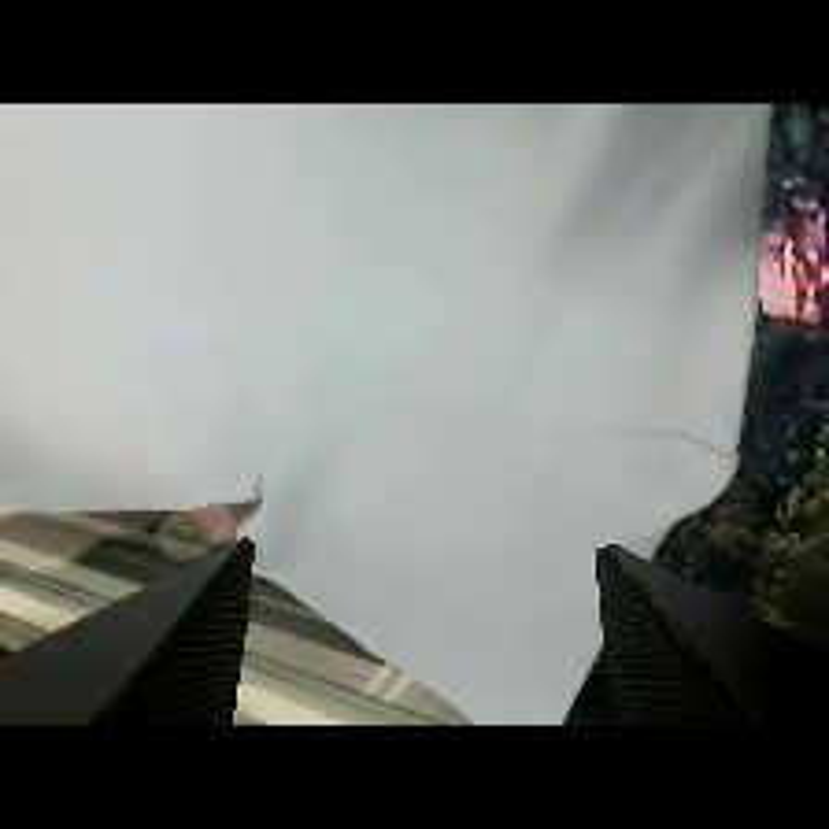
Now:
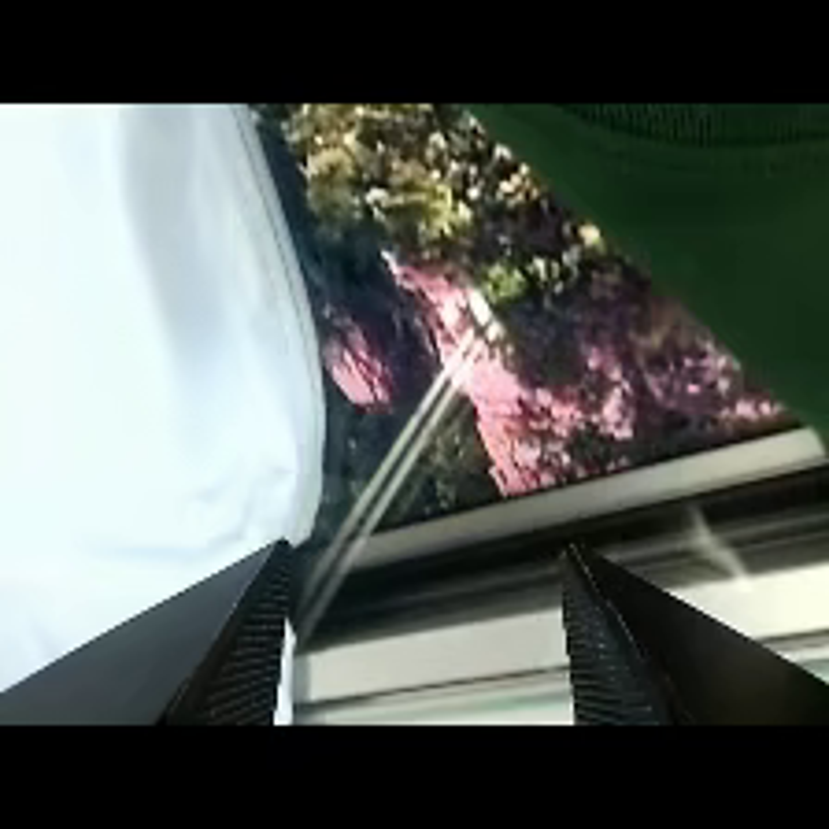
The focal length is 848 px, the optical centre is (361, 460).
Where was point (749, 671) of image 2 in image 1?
on the gripper
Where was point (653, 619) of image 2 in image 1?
on the gripper
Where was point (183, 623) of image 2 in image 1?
on the gripper
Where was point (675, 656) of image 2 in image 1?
on the gripper
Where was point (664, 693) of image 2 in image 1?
on the gripper
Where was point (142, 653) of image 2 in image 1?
on the gripper
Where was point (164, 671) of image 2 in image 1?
on the gripper
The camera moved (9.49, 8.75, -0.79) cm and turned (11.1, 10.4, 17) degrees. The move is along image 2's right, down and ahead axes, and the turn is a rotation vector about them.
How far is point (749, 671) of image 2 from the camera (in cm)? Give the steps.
Same point in image 1: it moves with the camera, so can't triangulate
Estimated depth ~ 11.6 cm
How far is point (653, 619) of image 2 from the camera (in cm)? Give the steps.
Same point in image 1: it moves with the camera, so can't triangulate
Estimated depth ~ 13.9 cm
